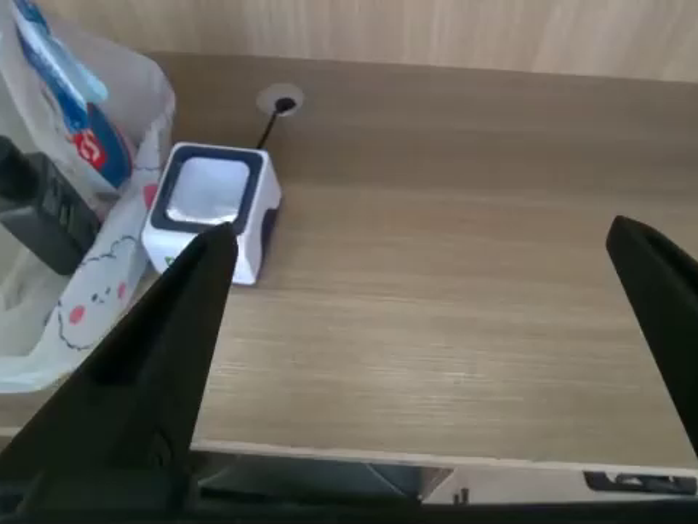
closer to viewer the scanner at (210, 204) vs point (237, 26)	scanner at (210, 204)
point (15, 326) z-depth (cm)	41.4
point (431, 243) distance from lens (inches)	18.7
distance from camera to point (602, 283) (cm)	44.9
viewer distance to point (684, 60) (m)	0.573
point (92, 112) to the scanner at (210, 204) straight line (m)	0.134
